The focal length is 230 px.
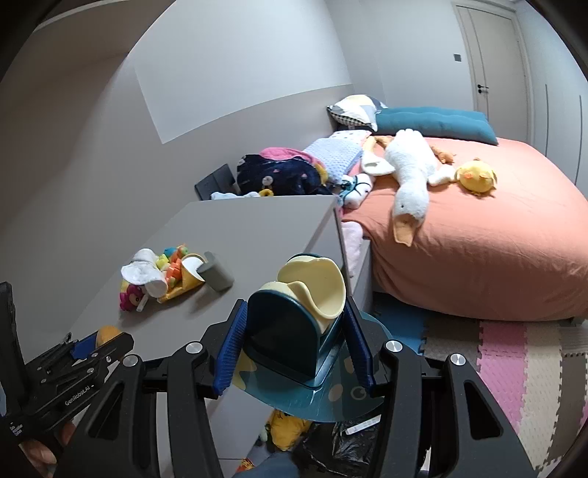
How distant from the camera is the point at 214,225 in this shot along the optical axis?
0.486m

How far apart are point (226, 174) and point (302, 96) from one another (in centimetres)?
86.0

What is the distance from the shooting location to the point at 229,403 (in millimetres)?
213

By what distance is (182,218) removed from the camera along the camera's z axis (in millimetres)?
586

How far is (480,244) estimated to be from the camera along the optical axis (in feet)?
1.959

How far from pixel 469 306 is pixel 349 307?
3.180ft

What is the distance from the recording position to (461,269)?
659mm

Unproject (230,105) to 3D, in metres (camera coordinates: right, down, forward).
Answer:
(-0.258, -0.573, 0.755)

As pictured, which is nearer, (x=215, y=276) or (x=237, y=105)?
(x=215, y=276)

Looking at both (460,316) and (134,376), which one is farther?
(460,316)

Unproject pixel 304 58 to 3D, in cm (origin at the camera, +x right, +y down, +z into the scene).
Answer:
(7.5, -137.6, 121.8)

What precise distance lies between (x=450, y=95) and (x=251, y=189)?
2718mm

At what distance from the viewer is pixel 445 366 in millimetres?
61

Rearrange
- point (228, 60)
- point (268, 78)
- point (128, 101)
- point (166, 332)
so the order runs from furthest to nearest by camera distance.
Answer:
point (268, 78) > point (228, 60) > point (128, 101) > point (166, 332)

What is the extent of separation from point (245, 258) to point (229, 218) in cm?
16.5

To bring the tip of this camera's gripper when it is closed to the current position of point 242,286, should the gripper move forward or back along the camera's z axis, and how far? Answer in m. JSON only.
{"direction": "forward", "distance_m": 0.181}

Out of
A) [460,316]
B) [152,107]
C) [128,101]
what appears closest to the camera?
[128,101]

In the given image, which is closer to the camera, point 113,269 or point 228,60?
point 113,269

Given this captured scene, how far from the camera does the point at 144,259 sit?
12.76 inches

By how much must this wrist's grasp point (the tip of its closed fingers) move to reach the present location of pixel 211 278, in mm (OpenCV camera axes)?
(-112, 6, 156)

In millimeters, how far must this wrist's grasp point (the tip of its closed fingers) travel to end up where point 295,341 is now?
39

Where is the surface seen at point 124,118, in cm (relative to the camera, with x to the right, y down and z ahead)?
(-47.3, -35.7, 41.4)

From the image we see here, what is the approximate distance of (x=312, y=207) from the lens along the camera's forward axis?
0.427 metres

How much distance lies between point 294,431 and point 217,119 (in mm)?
1184

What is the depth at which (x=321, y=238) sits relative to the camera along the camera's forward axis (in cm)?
39.4

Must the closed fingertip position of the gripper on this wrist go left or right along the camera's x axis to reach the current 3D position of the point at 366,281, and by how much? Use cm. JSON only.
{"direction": "right", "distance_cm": 26.5}

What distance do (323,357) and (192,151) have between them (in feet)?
2.480
